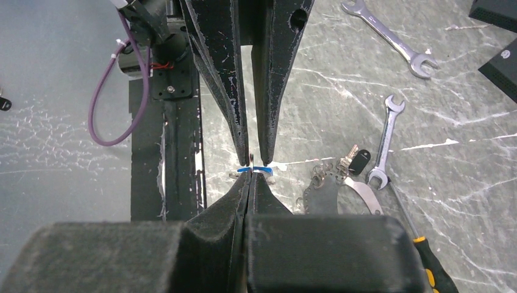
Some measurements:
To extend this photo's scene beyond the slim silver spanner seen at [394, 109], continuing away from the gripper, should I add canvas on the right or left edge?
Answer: right
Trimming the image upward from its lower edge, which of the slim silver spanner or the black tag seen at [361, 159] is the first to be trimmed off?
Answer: the black tag
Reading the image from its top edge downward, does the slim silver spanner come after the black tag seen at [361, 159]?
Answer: no
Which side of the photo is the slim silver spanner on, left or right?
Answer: right
